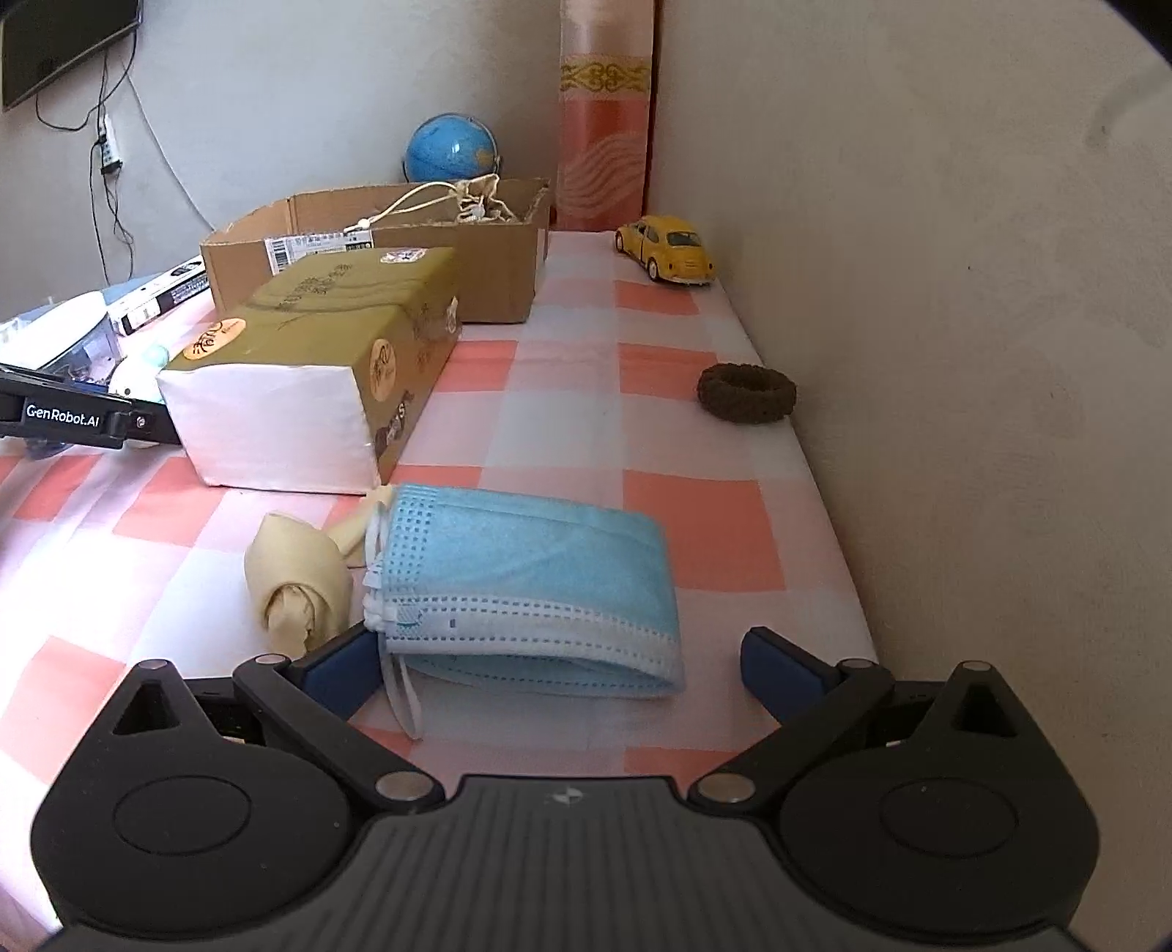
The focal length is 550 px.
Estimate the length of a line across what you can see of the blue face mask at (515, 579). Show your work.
Actual size: about 5.4 cm
Edge pixels: (503, 493), (532, 690)
Size in the image = sqrt((532 - 503)^2 + (690 - 493)^2) = 199 px
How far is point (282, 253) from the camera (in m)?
0.279
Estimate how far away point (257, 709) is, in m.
0.069
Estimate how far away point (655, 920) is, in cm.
3.7
